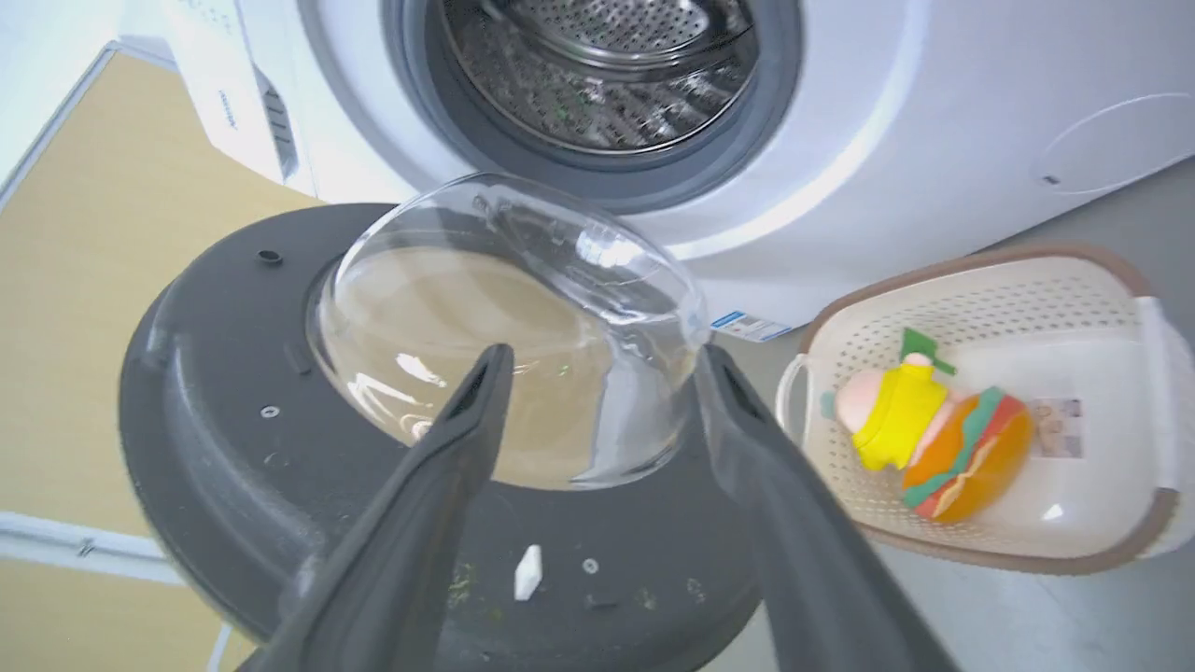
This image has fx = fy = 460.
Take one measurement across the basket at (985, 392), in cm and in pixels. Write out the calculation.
True size ≈ 24.4 cm
Edge pixels: (985, 254), (985, 565)
Size in pixels = 565 − 254 = 311 px
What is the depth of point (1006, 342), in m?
0.45
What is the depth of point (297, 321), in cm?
26.5
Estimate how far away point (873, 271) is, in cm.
56.4
